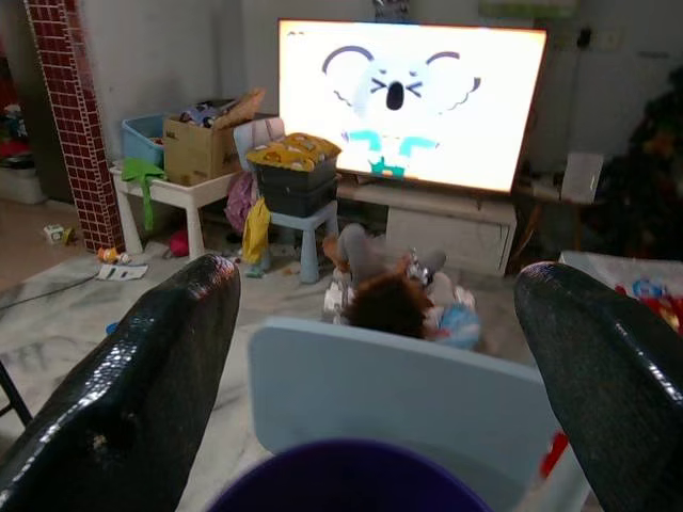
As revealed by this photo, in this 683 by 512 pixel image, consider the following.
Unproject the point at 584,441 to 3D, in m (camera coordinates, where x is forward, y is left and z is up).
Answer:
(0.078, -0.044, -0.035)

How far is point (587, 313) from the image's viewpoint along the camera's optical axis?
0.247 feet

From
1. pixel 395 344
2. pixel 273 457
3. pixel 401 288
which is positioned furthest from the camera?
pixel 401 288

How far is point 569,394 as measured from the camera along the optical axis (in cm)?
8.2

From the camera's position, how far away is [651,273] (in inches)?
40.48

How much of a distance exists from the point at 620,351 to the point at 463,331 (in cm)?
101.8

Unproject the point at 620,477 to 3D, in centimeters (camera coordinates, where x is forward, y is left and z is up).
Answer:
(6.8, -4.5, -3.7)

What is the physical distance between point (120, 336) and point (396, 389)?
46.2 cm

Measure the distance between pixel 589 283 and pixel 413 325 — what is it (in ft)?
3.073

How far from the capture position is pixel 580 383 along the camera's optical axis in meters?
0.077

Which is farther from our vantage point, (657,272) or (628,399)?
(657,272)

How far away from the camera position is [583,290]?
0.080 metres

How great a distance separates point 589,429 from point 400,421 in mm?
459

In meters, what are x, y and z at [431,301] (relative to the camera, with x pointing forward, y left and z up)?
(1.257, -0.268, -0.155)

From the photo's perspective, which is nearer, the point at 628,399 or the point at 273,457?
the point at 628,399

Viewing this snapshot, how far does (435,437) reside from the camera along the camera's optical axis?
0.494m

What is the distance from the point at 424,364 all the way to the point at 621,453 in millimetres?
421

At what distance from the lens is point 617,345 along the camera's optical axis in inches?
2.67

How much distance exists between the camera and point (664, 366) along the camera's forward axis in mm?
61

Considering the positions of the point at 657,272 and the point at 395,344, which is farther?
the point at 657,272

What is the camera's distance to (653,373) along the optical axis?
61mm

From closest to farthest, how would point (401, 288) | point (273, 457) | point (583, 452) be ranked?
point (583, 452)
point (273, 457)
point (401, 288)

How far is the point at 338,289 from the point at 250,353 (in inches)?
27.15
